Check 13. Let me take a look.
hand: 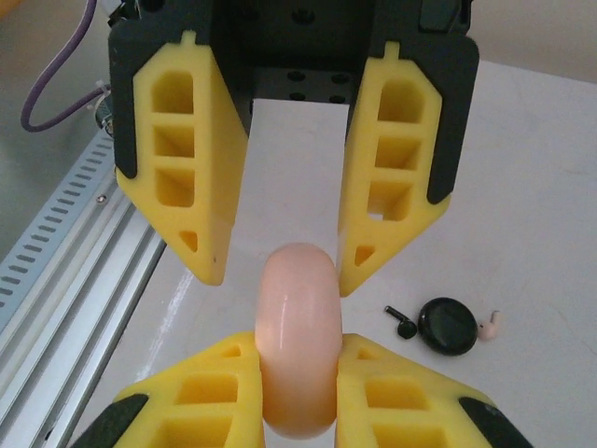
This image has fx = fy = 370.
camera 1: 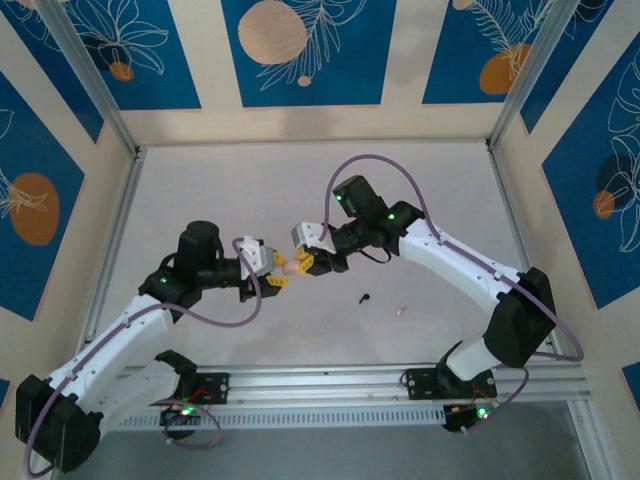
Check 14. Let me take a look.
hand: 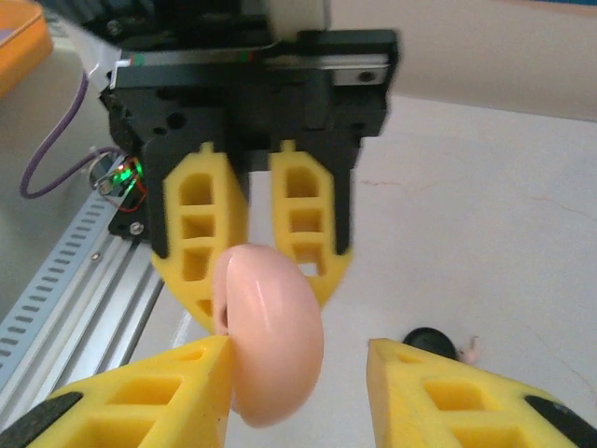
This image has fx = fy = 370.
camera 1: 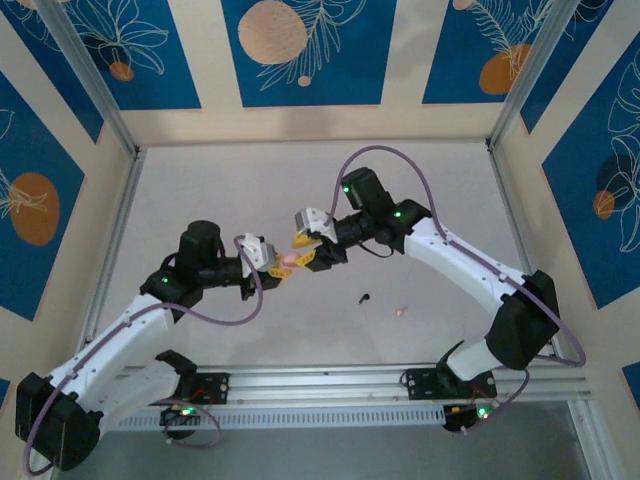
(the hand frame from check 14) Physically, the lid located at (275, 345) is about 0.041 m in length.
